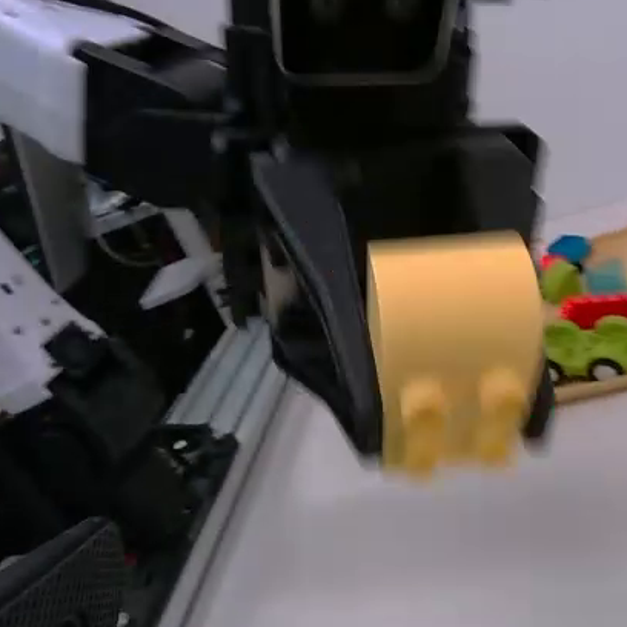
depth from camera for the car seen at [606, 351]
Roughly 485 mm.
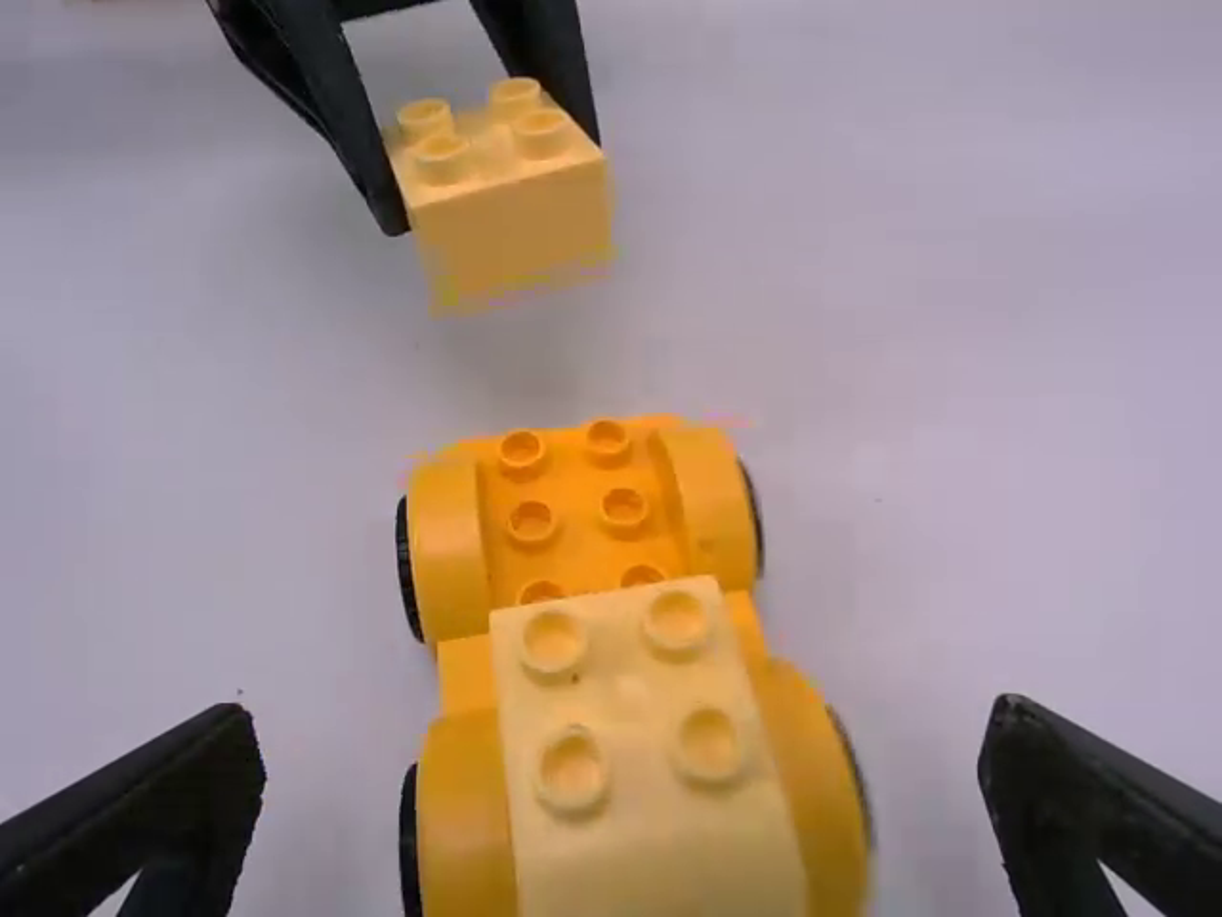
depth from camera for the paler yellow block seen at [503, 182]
Roughly 113 mm.
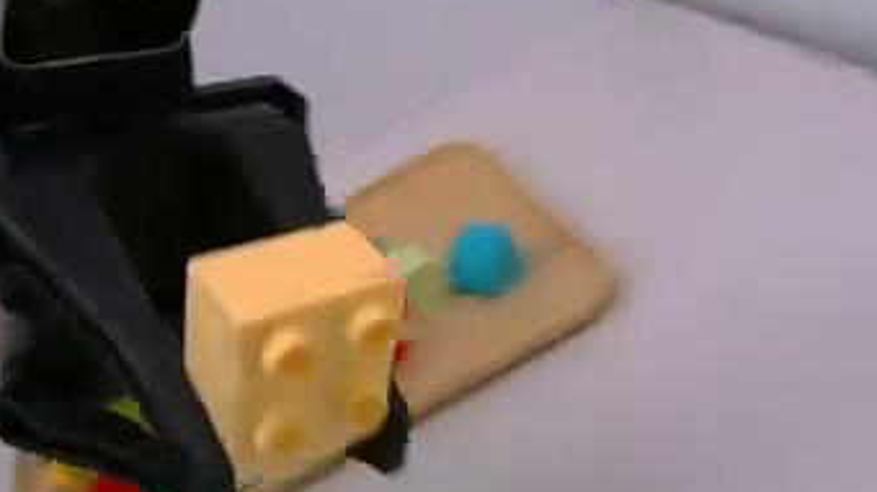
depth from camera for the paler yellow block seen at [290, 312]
Roughly 165 mm.
